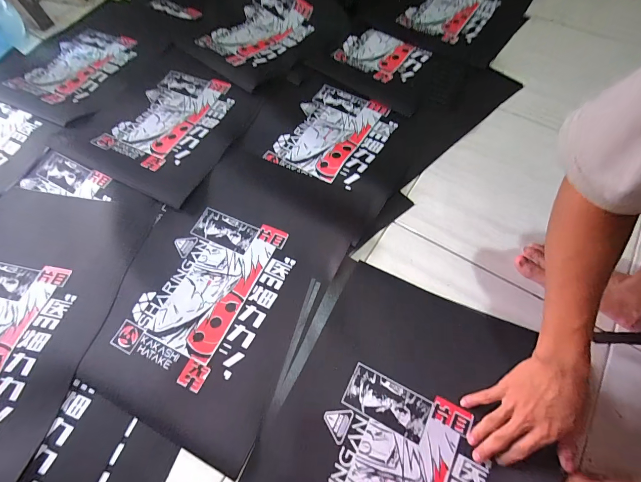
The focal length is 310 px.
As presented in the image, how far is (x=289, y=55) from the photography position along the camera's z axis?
850mm

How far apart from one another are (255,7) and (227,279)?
0.851 metres

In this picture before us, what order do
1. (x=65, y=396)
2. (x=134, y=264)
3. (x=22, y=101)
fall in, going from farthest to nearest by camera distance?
1. (x=22, y=101)
2. (x=134, y=264)
3. (x=65, y=396)

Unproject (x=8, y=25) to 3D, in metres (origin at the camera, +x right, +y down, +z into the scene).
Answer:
(-0.919, -0.633, 0.922)

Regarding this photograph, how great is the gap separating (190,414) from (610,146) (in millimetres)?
599

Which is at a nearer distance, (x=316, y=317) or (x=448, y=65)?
(x=316, y=317)

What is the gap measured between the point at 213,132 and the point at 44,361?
1.749 feet

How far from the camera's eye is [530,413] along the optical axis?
0.395 meters

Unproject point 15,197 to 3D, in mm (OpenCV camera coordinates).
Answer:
(-649, -93, 668)

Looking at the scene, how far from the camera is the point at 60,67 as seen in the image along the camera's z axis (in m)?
0.865

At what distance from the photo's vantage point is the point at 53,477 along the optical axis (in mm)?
445

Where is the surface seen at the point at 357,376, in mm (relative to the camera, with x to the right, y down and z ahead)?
(57, 210, 486)

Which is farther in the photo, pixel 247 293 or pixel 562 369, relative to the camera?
pixel 247 293

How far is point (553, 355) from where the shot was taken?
0.387 m

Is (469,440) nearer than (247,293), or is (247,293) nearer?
(469,440)

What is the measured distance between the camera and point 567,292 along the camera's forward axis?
14.86 inches

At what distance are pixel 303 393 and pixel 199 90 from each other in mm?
745

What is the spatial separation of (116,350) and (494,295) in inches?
25.03

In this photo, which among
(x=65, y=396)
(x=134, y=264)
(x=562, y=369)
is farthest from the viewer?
(x=134, y=264)

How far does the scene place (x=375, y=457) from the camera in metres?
0.440

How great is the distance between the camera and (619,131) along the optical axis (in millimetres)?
275

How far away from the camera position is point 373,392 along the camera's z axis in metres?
0.475

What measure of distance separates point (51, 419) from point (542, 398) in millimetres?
695
